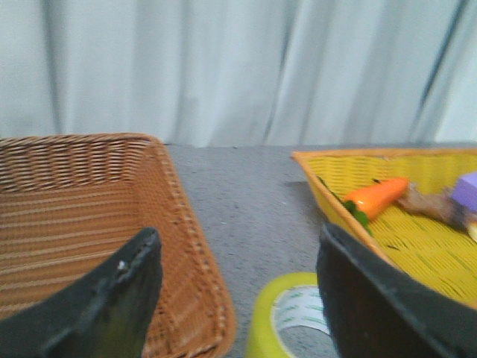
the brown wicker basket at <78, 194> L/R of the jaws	left
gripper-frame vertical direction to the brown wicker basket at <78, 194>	down
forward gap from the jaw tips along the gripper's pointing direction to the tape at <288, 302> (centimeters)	15.5
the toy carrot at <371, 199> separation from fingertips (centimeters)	39.1
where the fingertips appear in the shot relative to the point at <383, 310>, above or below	above
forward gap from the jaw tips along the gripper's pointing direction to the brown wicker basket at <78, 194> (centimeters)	30.9
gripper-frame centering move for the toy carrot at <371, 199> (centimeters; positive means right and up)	17.3, -13.5
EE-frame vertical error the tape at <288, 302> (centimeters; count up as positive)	-14.8
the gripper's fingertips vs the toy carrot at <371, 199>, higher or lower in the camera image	lower
